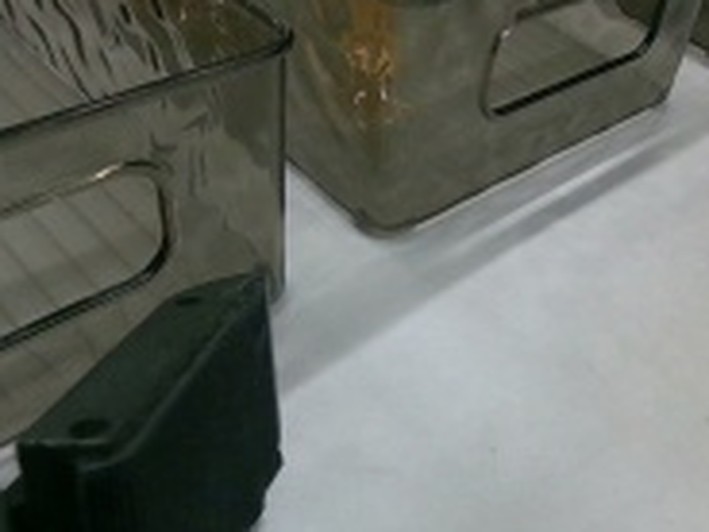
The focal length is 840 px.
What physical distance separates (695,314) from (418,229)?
86 millimetres

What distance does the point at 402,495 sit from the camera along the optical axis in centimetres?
18.7

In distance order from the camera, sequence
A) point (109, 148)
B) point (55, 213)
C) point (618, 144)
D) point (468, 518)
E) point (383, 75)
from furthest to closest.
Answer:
1. point (618, 144)
2. point (55, 213)
3. point (383, 75)
4. point (468, 518)
5. point (109, 148)

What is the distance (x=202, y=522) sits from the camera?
81 millimetres

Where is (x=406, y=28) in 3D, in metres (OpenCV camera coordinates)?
(0.013, -0.056, 0.200)

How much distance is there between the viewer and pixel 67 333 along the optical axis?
0.600 feet

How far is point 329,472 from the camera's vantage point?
0.191 metres

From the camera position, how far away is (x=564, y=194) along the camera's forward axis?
0.268 metres

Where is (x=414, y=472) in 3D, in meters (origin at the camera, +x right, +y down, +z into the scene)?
(0.014, 0.047, 0.192)

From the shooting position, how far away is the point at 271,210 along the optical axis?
0.665 feet

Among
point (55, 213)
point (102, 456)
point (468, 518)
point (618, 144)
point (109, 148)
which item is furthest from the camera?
point (618, 144)

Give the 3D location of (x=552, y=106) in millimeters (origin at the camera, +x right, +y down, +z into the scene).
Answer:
(63, -51, 260)

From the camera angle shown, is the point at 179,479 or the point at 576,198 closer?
the point at 179,479

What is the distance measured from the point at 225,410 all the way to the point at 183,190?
102 millimetres

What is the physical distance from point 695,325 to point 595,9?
157 mm

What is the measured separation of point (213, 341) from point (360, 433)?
120 millimetres

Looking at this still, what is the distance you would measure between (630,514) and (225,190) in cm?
11.6

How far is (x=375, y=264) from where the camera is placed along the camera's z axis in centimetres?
24.1

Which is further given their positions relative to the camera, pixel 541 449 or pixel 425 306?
pixel 425 306

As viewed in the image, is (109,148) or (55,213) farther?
(55,213)

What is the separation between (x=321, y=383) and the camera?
210 mm

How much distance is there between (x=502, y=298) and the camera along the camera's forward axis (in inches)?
9.15

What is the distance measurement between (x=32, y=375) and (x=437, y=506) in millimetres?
88
